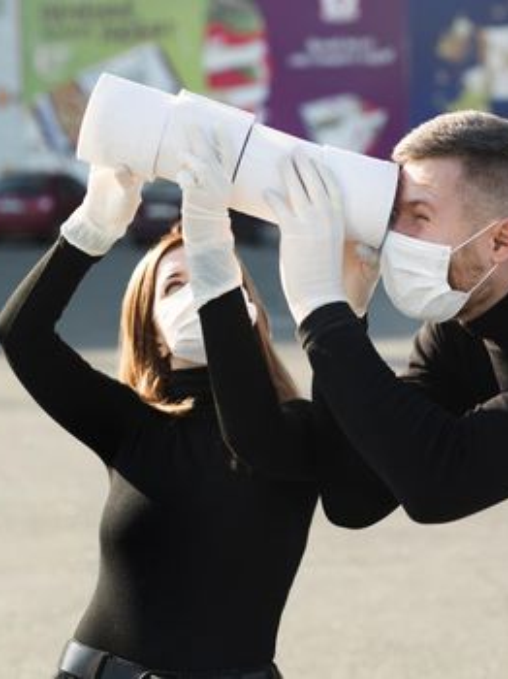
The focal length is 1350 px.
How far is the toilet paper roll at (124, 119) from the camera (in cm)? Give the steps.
Endpoints: (135, 82), (113, 167)
Real size ≈ 14.1 cm
Size in the image = √((135 − 113)² + (167 − 82)²) = 88 px
Distance from the camera = focal length × real size / size in the image = 1350 × 14.1 / 88 = 216.3 cm
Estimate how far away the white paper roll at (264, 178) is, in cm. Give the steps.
Endpoints: (281, 131), (248, 215)
Real size ≈ 13.9 cm
Size in the image = √((281 − 248)² + (215 − 131)²) = 90 px
Distance from the camera = focal length × real size / size in the image = 1350 × 13.9 / 90 = 208.5 cm
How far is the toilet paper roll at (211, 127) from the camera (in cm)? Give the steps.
Endpoints: (204, 96), (175, 182)
Real size ≈ 14.1 cm
Size in the image = √((204 − 175)² + (182 − 96)²) = 91 px
Distance from the camera = focal length × real size / size in the image = 1350 × 14.1 / 91 = 209.2 cm
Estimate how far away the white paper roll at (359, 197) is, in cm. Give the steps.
Endpoints: (363, 154), (363, 243)
Real size ≈ 13.9 cm
Size in the image = 243 − 154 = 89 px
Distance from the camera = focal length × real size / size in the image = 1350 × 13.9 / 89 = 210.8 cm
